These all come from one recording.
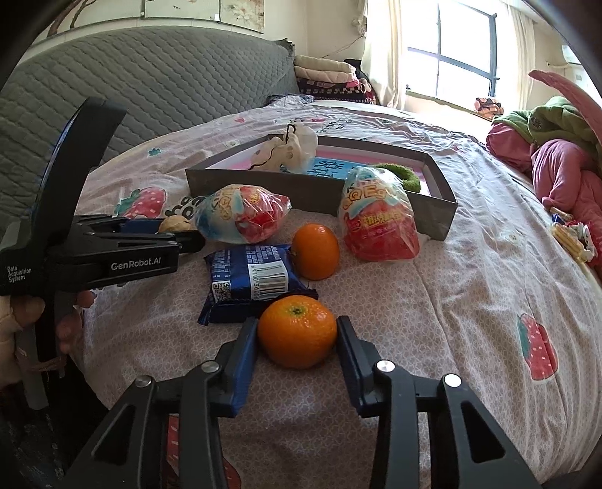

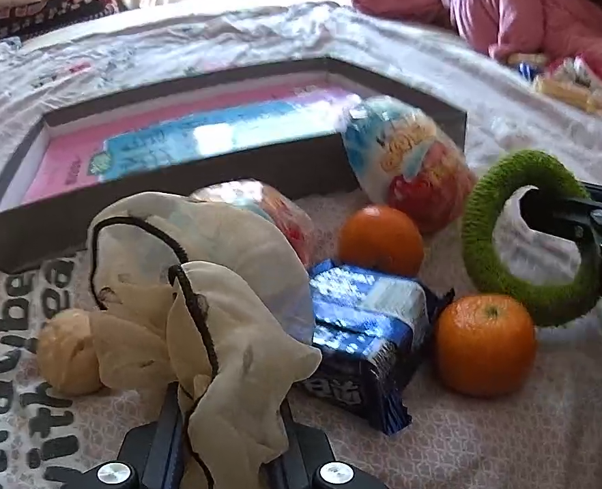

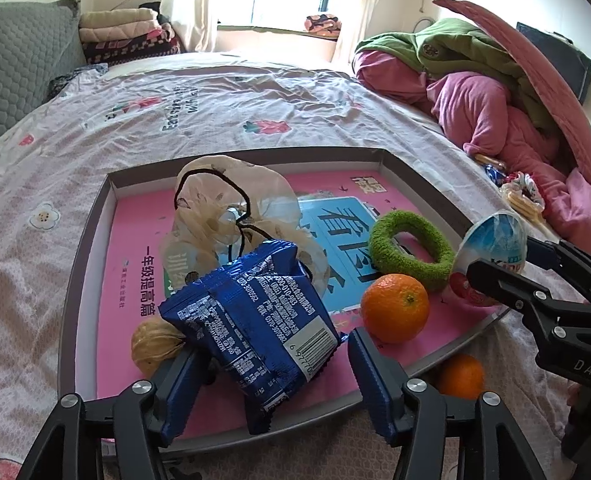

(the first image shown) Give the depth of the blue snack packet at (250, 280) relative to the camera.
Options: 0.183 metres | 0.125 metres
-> 0.125 metres
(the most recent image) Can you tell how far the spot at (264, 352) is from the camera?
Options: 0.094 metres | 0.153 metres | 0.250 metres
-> 0.094 metres
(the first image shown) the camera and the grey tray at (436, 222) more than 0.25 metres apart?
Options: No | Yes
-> No
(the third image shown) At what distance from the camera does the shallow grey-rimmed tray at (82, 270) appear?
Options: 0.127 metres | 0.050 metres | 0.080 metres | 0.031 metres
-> 0.127 metres
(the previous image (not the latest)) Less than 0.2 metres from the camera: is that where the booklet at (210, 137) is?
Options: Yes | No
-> No
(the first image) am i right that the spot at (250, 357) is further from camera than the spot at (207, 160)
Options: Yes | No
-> No
